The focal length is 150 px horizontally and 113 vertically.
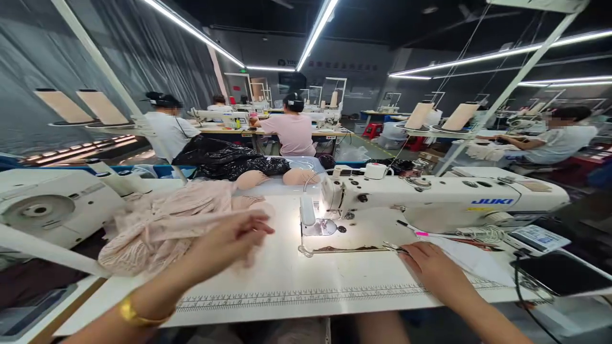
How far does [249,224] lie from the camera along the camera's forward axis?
262 millimetres

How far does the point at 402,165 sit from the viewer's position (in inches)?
23.89

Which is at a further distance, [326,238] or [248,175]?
[248,175]

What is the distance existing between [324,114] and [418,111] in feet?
3.753

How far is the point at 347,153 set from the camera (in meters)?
1.707

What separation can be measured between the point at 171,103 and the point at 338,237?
5.259ft

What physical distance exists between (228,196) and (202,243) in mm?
265

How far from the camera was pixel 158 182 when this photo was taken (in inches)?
21.07

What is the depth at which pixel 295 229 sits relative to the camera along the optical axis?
411 mm

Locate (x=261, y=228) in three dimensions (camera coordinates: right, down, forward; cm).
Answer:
(-8.1, 13.8, 27.1)

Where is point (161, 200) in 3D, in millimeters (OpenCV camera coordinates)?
(-431, 113, 442)

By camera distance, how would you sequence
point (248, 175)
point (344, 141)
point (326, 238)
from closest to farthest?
1. point (326, 238)
2. point (248, 175)
3. point (344, 141)

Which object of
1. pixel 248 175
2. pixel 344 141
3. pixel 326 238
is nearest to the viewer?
pixel 326 238

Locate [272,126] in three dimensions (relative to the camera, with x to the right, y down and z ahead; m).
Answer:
(-0.270, -0.498, 1.226)

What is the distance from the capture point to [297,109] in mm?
1173

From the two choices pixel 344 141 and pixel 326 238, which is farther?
pixel 344 141

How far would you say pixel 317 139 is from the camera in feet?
5.586

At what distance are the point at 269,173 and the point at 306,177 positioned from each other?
15.5 centimetres

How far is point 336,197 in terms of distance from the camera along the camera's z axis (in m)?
0.291

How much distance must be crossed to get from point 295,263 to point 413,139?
3.641m

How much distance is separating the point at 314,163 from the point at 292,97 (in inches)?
30.92

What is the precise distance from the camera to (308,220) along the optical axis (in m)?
0.284
